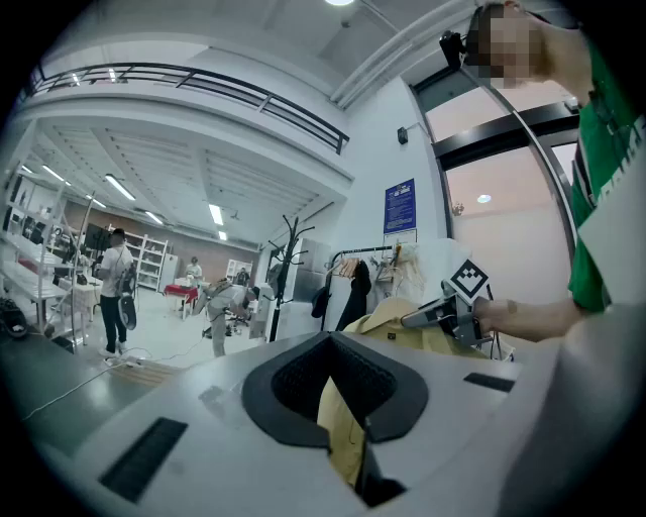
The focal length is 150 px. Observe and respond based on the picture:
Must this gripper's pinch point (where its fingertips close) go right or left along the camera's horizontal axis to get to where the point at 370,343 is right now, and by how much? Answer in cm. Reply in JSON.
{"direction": "right", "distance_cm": 2.2}

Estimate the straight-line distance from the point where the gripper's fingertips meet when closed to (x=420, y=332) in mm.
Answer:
282

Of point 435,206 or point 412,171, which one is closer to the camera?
point 435,206

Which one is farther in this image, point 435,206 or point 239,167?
point 239,167

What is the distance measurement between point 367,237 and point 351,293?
0.652 m

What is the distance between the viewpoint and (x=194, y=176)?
1.966 m

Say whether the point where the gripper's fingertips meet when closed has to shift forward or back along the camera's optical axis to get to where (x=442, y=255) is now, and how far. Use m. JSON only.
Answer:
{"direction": "forward", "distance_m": 0.602}

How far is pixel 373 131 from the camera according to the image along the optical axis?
1677 millimetres

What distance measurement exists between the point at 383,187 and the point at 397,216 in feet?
1.359

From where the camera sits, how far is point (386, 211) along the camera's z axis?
4.194 ft

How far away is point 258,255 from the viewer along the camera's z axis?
5342 millimetres

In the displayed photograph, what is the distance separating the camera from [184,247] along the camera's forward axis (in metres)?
3.880

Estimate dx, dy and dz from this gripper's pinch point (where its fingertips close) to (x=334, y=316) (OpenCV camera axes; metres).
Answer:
(0.089, 0.547, 1.390)

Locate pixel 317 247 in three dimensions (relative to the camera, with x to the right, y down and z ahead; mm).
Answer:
(-84, -111, 1661)

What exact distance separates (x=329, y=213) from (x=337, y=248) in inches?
26.93

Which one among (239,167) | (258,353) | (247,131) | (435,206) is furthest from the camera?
(239,167)

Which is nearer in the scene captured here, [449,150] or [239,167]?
[449,150]

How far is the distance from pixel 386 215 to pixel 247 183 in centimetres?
224.5

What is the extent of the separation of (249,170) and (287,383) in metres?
2.526

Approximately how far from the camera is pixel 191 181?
2096mm

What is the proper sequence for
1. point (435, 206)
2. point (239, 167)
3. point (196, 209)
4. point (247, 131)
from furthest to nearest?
point (196, 209), point (239, 167), point (247, 131), point (435, 206)

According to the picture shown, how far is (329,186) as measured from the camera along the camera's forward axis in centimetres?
173.8

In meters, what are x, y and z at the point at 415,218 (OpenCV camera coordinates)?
(0.673, -0.295, 1.023)

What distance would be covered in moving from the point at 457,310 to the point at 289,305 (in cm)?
136.3

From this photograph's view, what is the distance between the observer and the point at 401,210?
45.07 inches

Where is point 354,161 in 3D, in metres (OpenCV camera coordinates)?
(0.423, -1.386, 1.942)

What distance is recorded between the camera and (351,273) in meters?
0.996
